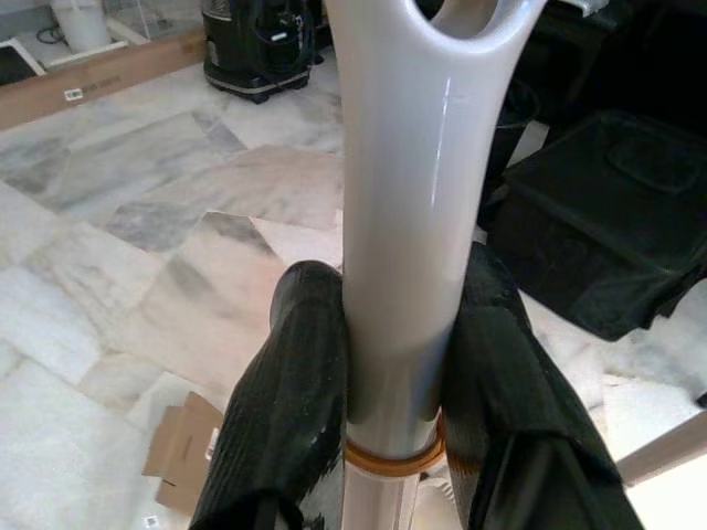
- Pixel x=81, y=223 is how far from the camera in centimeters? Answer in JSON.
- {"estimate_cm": 103.4}
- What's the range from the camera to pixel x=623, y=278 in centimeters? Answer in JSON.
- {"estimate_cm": 81.9}
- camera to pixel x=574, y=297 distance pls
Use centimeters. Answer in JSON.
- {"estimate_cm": 89.6}
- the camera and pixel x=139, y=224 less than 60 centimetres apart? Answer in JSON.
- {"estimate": false}
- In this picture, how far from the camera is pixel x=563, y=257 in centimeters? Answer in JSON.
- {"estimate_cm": 87.4}
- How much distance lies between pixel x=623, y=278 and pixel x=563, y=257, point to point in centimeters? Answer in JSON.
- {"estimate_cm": 10.9}
